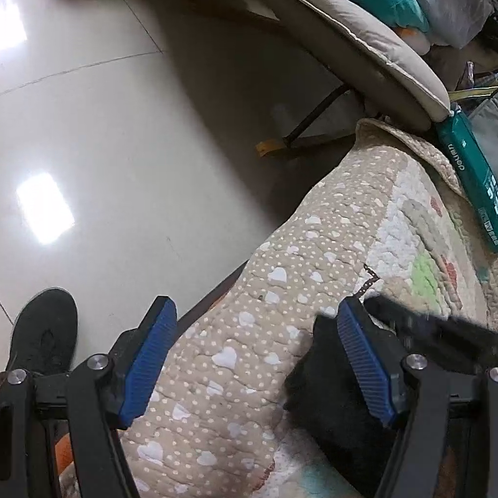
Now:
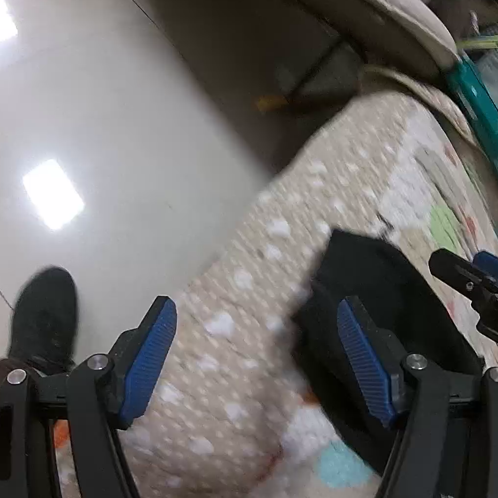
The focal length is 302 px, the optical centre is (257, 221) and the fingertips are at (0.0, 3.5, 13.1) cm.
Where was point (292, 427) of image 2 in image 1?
[283, 445]
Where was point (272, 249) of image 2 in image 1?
[271, 293]
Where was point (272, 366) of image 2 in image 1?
[269, 394]
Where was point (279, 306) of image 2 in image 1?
[276, 343]
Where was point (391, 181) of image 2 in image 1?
[378, 234]
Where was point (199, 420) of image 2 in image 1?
[205, 437]
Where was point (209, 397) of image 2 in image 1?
[214, 418]
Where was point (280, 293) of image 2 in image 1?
[277, 332]
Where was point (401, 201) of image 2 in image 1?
[386, 253]
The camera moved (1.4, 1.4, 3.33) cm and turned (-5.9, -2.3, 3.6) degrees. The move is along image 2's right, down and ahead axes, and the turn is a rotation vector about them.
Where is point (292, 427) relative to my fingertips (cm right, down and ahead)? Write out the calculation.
Match in image 1: (283, 445)
Lens distortion: too large to triangulate
Depth ≈ 15.3 cm
Right of the camera ≈ 2.1 cm
Down from the camera ≈ 12.6 cm
Offset = (right, down, depth) - fingertips = (2.1, 12.6, 15.3) - (0.0, 3.5, 13.1) = (2.1, 9.1, 2.2) cm
Between the fingers? no
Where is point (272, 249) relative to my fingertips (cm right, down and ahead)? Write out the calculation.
Match in image 1: (271, 293)
Lens distortion: too large to triangulate
Depth ≈ 22.5 cm
Right of the camera = (x - centre x) * depth / focal length = (272 - 257) * 22.5 / 302 = 1.1 cm
Down from the camera = (y - centre y) * depth / focal length = (249 - 221) * 22.5 / 302 = 2.1 cm
Offset = (right, down, depth) - fingertips = (1.1, 2.1, 22.5) - (0.0, 3.5, 13.1) = (1.1, -1.4, 9.4) cm
Between the fingers? no
